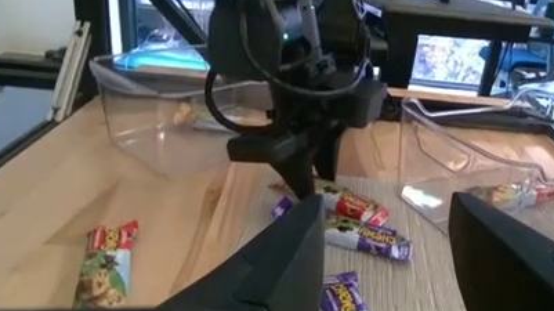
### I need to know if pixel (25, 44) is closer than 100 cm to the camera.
no

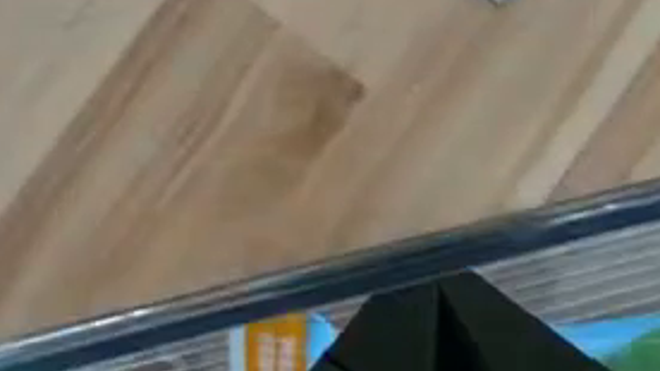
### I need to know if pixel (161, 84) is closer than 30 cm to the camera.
yes

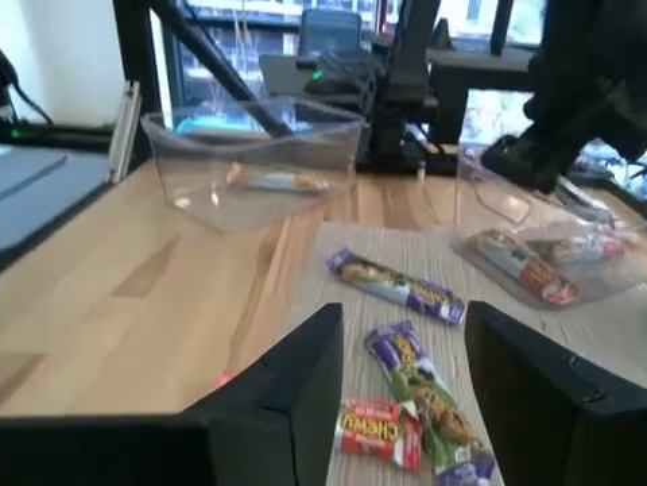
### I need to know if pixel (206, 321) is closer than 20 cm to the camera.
no

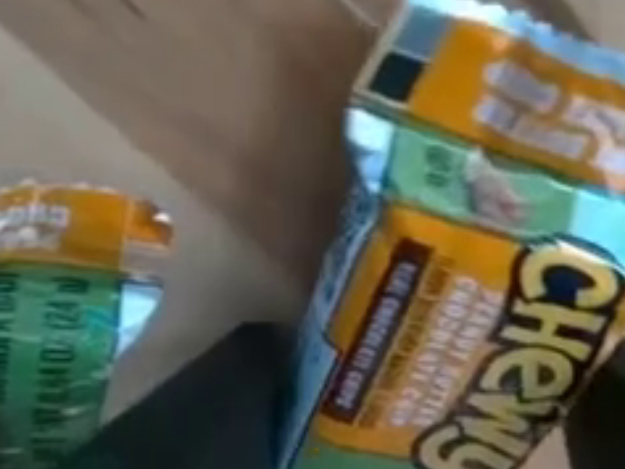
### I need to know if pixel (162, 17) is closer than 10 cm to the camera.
yes

